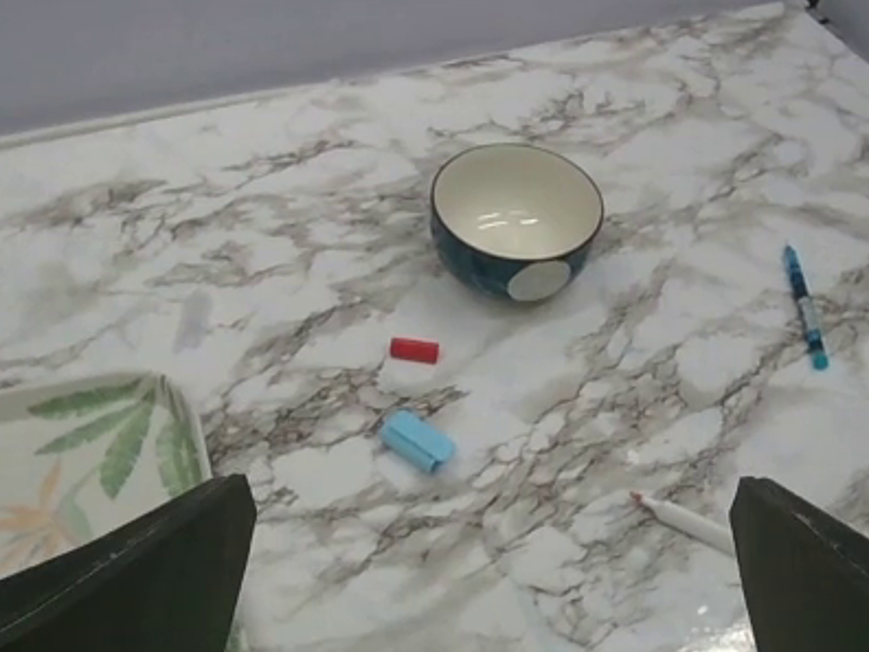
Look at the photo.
If you numbered the red-tipped white pen at <681, 519> and the blue cap at <407, 435> from right to left, which would get number 1: the red-tipped white pen at <681, 519> or the blue cap at <407, 435>? the red-tipped white pen
If the photo were rotated 90 degrees clockwise, would the blue cap at <407, 435> appear below or above the red-tipped white pen at <681, 519>? above
